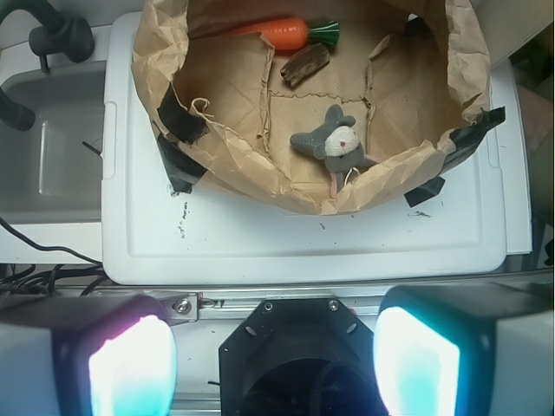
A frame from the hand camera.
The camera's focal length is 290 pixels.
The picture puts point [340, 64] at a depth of 28.7 cm.
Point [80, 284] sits 31.8 cm from the camera.
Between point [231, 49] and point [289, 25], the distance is 6.3 cm.
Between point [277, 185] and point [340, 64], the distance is 19.8 cm.
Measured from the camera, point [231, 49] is 28.6 cm away.
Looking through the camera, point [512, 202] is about 27.9 cm away.
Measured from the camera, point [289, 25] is 26.5 cm away.
